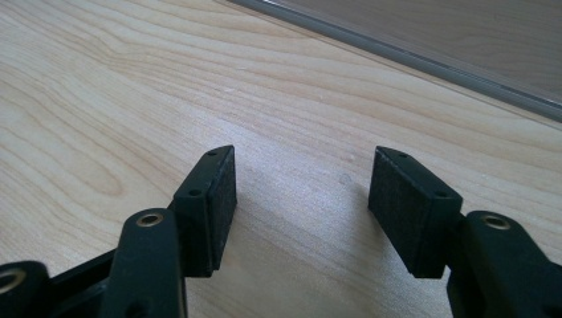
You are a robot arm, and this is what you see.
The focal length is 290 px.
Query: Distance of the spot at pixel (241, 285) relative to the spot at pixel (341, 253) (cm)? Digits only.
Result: 3.5
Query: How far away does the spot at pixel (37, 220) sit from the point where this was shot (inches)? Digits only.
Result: 4.1
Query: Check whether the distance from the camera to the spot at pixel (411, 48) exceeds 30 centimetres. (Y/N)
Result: N
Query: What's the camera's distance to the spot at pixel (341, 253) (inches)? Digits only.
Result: 3.8
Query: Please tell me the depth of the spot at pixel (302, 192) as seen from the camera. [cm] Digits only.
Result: 10.9
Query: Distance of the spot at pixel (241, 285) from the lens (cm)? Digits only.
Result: 9.3
